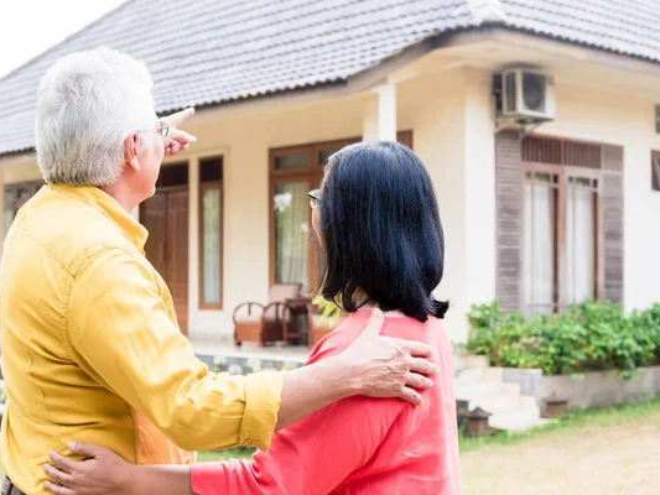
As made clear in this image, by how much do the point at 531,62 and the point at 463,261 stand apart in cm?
194

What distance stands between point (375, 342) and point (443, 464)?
26 cm

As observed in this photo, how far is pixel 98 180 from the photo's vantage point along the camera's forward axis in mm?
1826

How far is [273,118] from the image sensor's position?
35.5 feet

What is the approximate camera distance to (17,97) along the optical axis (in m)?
14.3

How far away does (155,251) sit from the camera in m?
12.6

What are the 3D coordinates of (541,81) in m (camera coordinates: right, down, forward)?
(1.97, -1.55, 9.06)

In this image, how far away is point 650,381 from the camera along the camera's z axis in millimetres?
9700

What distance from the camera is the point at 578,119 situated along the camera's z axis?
1005cm

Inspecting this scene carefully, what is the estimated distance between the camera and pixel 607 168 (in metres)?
10.4

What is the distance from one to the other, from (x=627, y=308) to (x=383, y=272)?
31.2 feet

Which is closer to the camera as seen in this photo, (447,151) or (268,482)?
(268,482)

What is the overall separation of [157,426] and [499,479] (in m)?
4.90

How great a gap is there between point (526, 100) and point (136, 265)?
7778 millimetres

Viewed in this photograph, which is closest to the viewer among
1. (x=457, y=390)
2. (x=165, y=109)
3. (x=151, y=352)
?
(x=151, y=352)

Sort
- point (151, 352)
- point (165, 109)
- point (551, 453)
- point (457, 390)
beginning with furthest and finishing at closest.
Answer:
point (165, 109), point (457, 390), point (551, 453), point (151, 352)

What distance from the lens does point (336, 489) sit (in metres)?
1.71

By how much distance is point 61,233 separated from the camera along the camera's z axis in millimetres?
1718

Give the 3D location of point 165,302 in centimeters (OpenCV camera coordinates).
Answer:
(-30, 10, 175)

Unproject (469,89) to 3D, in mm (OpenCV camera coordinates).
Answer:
(1289, -1454, 8963)

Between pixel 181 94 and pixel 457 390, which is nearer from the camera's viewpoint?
pixel 457 390

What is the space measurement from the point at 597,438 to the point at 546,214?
2931mm
